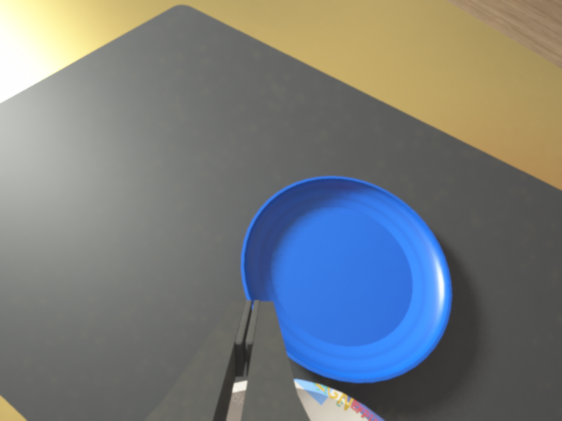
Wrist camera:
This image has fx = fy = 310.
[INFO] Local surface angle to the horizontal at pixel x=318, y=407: 34 deg
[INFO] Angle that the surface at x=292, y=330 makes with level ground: 23 deg
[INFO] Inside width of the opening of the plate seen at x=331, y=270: 0.154m
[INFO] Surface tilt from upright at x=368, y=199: 59 deg
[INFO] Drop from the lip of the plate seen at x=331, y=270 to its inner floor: 0.015m
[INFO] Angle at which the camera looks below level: 59 deg
